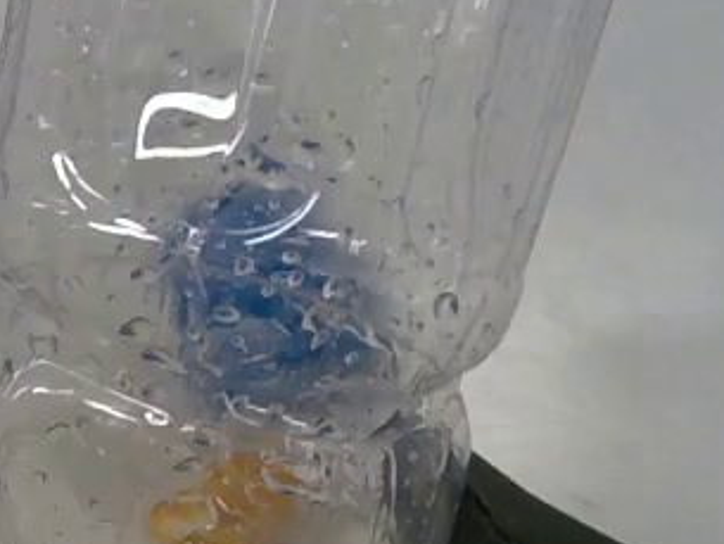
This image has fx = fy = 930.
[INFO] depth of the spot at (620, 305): 348 mm
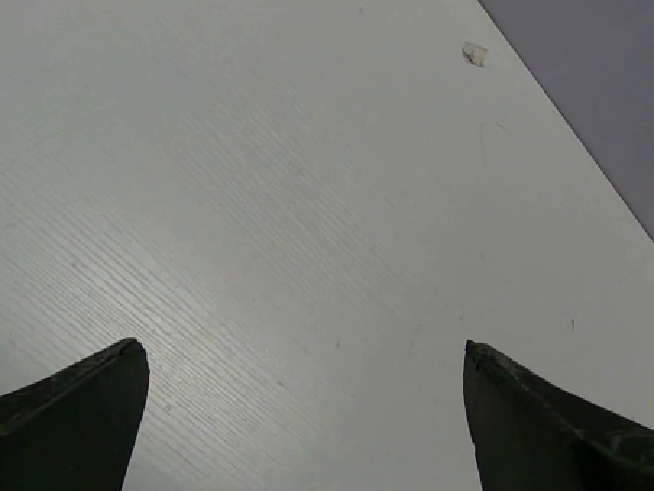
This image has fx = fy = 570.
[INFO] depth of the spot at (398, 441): 404 mm
